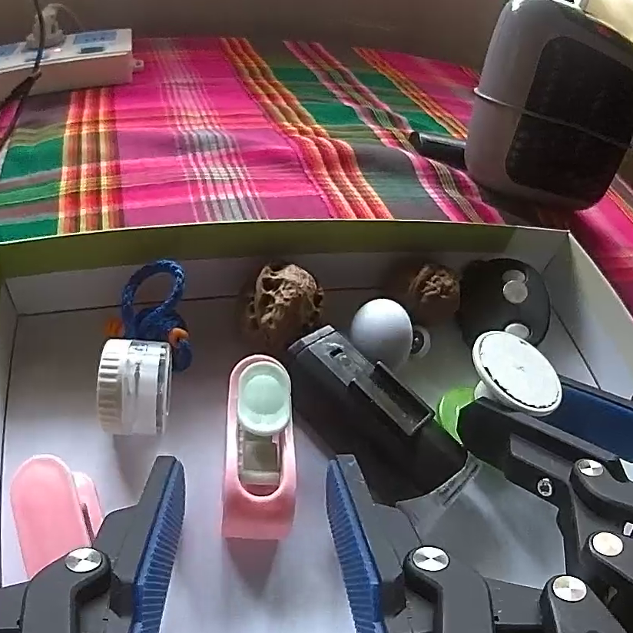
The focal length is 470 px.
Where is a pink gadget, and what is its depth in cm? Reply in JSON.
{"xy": [260, 459], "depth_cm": 11.6}
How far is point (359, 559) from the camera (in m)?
0.081
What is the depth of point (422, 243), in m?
0.173
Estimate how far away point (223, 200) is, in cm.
21.4
